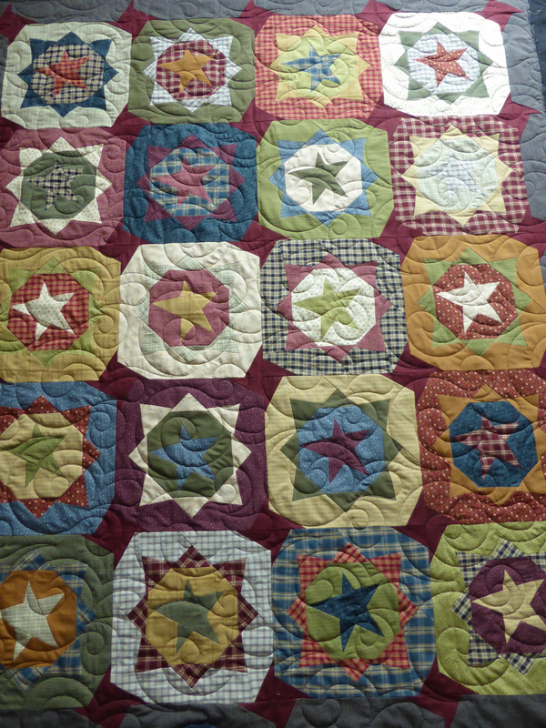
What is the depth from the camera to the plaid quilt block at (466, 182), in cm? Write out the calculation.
Edge pixels: (392, 175), (523, 175)
True size across the view ~ 34.9 cm
Size in pixels = 523 - 392 = 131 px
Focal length ~ 530 px
Distance = focal length * true size / size in pixels = 530 * 34.9 / 131 = 141.2 cm
